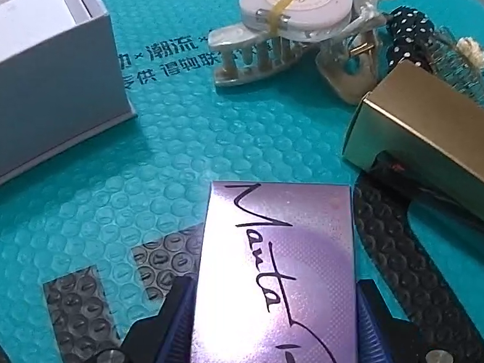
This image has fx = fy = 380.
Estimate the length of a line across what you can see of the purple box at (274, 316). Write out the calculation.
Real span: about 4.8 cm
Opposite edges: (195, 315), (356, 319)
Span in pixels = sqrt((356 - 195)^2 + (319 - 315)^2) = 161 px
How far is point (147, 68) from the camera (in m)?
0.19
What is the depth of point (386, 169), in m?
0.15
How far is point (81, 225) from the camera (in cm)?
14.0
